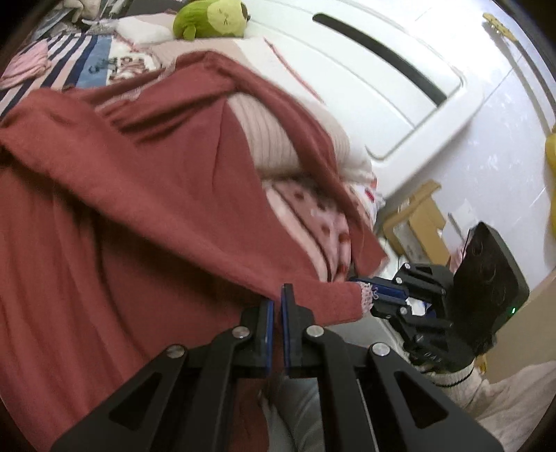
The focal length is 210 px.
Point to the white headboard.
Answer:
[382, 62]

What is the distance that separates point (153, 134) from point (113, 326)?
0.205 m

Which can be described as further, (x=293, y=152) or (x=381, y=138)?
(x=381, y=138)

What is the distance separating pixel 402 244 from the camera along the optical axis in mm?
422

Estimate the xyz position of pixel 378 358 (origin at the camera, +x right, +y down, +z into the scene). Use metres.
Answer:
(0.034, 0.042, 0.057)

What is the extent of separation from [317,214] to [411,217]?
0.225 m

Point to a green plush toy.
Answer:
(212,19)

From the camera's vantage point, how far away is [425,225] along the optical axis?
37.0 cm

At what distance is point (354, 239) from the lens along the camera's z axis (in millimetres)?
318

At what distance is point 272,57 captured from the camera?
51.9 cm

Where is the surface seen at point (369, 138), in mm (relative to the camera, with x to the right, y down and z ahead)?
(259, -269, 513)

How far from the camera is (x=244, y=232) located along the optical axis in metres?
0.203

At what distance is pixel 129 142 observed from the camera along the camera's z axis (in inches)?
6.36

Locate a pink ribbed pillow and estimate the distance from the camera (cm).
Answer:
(267,138), 25.2 cm

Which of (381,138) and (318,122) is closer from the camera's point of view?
(318,122)

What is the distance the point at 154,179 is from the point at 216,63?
25.5 centimetres

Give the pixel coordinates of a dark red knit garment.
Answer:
(138, 216)

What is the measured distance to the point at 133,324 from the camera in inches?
3.78

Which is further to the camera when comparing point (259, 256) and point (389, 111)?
point (389, 111)

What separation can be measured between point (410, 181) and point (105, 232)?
26.87 inches

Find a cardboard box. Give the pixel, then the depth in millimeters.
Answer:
(417, 222), 369 millimeters

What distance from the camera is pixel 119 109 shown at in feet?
0.573
